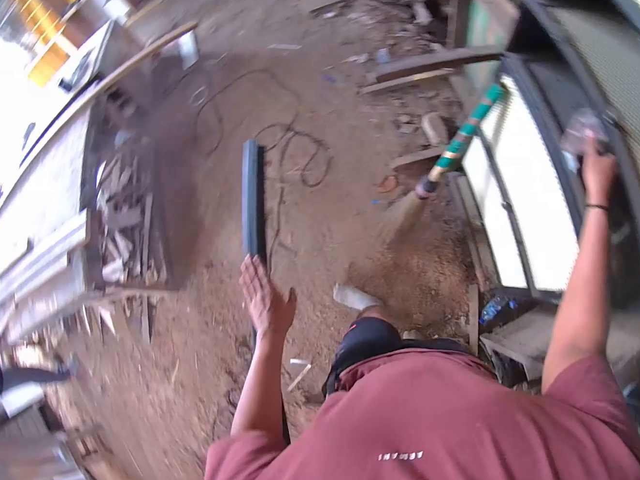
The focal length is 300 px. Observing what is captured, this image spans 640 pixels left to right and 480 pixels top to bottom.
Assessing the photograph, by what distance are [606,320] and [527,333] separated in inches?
29.09

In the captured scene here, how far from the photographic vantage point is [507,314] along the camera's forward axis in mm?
1210

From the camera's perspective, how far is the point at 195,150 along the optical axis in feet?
5.920

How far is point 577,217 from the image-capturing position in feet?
1.310

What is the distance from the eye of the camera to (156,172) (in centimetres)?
178.8

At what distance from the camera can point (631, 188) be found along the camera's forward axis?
22.9 cm

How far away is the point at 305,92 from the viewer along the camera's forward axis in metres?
1.707

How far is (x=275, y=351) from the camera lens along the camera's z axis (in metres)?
0.576

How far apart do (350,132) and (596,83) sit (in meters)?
1.434

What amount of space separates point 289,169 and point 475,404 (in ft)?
5.132

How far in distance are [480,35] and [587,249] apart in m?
1.184

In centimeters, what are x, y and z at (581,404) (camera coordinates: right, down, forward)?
(27.1, 18.3, 18.6)

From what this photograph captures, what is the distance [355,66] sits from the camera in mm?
1613

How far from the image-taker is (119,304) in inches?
60.10

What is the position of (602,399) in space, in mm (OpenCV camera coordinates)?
(295, 179, 171)

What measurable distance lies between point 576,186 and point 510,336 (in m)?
0.823

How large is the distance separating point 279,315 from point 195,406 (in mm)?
1379

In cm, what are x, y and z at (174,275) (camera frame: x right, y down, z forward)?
(-89.4, 21.3, 164.9)
